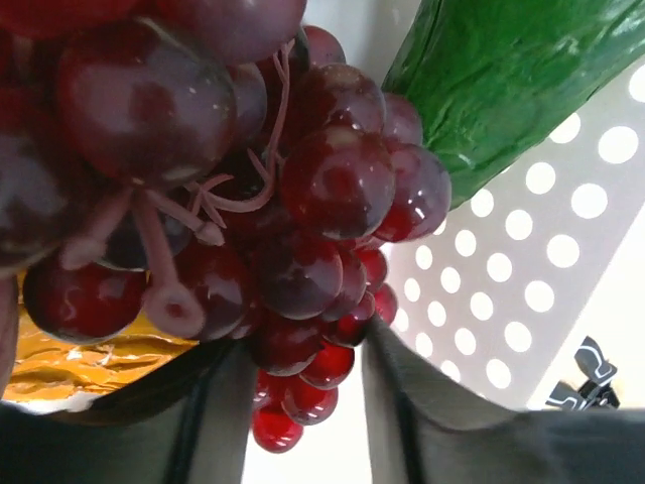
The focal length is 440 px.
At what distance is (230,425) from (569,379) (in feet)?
1.034

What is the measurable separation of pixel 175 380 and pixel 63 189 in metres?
0.040

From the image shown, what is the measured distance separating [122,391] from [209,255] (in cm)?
3.2

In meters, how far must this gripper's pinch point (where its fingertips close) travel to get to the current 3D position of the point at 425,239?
0.057

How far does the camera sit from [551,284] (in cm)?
12.7

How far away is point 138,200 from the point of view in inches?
3.23

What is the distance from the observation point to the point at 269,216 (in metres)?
0.105

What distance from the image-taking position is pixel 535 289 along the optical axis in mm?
131

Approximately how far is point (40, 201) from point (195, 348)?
49mm

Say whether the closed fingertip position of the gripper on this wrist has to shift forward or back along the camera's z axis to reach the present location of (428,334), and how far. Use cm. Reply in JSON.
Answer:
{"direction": "forward", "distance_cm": 2.3}

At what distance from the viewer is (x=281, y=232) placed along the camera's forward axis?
105mm

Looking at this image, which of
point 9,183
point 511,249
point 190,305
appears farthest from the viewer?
point 511,249

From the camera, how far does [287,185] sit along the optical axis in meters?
0.095

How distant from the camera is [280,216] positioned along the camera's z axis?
10.5cm

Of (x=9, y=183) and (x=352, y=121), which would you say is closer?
(x=9, y=183)

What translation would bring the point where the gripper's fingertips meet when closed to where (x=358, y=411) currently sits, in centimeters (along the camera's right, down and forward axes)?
(2.4, 6.8, 8.9)

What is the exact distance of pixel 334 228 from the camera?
9.5 cm

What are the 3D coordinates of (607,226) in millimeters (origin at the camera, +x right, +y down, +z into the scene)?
(75, -4, 113)

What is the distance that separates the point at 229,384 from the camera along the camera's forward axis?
94 mm

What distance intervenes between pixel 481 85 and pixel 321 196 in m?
0.050

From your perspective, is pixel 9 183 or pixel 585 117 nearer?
pixel 9 183

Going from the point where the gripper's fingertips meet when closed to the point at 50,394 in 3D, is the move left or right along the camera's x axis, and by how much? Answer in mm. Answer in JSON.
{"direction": "left", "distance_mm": 82}

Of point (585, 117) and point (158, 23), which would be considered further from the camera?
point (585, 117)

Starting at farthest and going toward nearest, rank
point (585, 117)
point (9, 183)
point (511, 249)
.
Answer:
point (511, 249) > point (585, 117) > point (9, 183)

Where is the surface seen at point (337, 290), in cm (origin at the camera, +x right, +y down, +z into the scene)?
(0.4, 1.2, 10.7)

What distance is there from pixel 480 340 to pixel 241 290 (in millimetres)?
92

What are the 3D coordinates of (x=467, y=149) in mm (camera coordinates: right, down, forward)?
(39, -25, 117)
